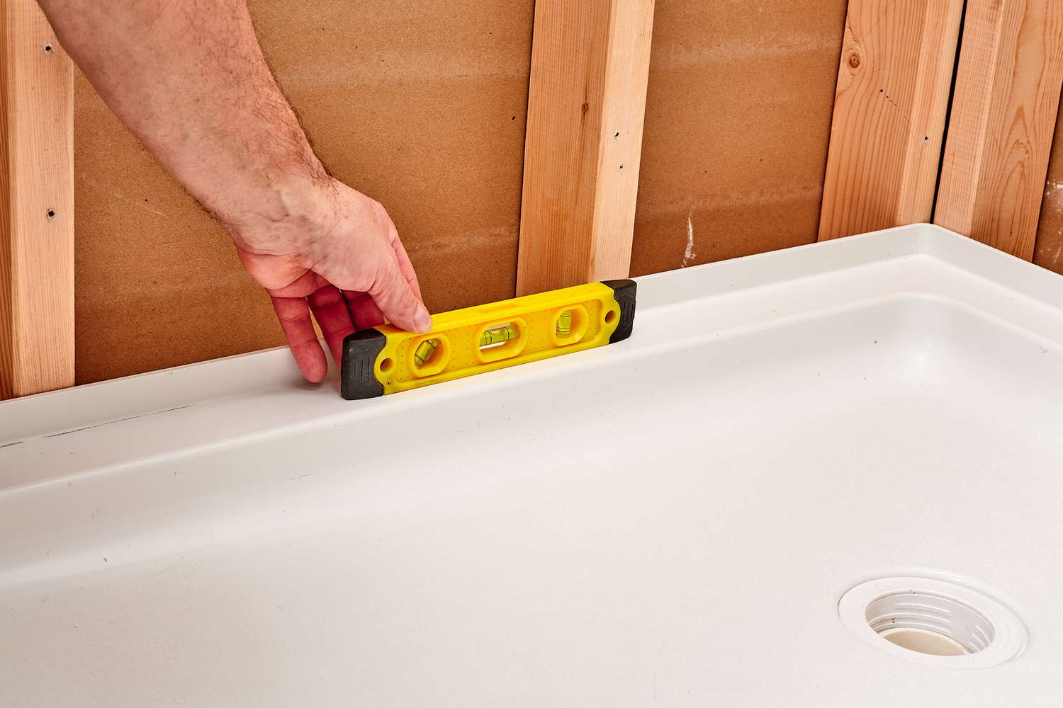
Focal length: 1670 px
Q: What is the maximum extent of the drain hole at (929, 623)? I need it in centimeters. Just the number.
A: 8.4
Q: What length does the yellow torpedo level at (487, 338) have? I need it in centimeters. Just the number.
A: 21.1
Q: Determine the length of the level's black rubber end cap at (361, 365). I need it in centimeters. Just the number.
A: 4.7
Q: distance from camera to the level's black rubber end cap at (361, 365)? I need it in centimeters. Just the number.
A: 110.5
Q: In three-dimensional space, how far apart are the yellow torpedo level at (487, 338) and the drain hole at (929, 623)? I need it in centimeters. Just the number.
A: 35.8
